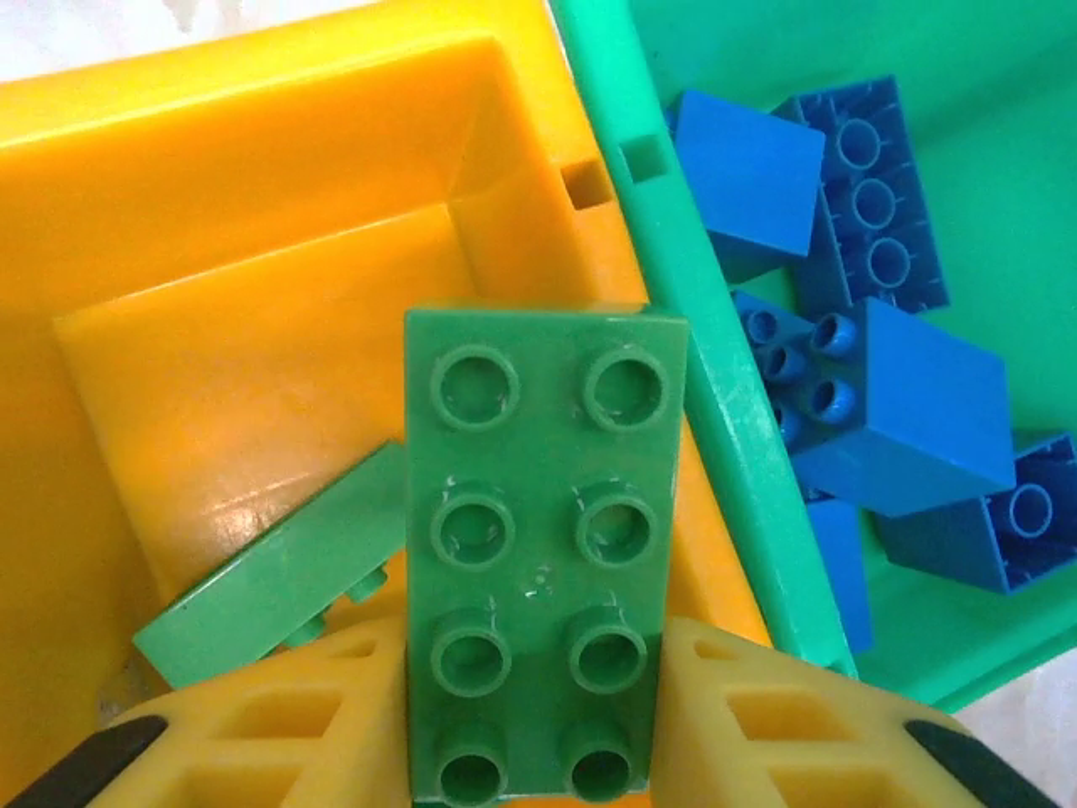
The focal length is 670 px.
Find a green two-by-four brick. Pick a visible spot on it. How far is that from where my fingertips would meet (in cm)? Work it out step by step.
Where the fingertips would meet: at (533, 651), depth ≈ 9.4 cm
Green two-by-four brick: at (542, 489), depth ≈ 7.6 cm
Ahead = object depth − fingertip depth = 7.6 − 9.4 = -1.8 cm
Right of the fingertips ≈ 0.1 cm
Down from the fingertips ≈ -2.5 cm
Distance = √(ahead² + right² + down²) = √((-1.8)² + 0.1² + (-2.5)²) = 3.1 cm
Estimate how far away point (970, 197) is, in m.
0.172
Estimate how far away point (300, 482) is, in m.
0.164
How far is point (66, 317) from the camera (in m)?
0.150
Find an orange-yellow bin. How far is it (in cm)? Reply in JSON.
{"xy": [253, 202], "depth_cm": 12.9}
